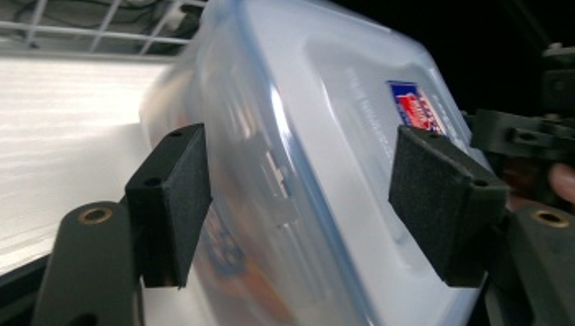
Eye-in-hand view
Roughly how far is point (43, 134) from point (554, 231) in the actual scene?
356 millimeters
Roughly how far is point (488, 214) from point (117, 134) in the actual scene?
348 millimeters
Roughly how far is point (38, 153) from point (27, 246) in the actual scene?
81 millimeters
Next: depth of point (117, 134) minus depth of point (554, 231).
279 millimeters
What's nearer the camera in this picture, point (38, 153) or point (488, 214)?
point (488, 214)
Would point (27, 246) be farther from the viewpoint than point (43, 134)? Yes or no?
no
I'd like the distance from the camera to point (51, 121).
314 millimeters
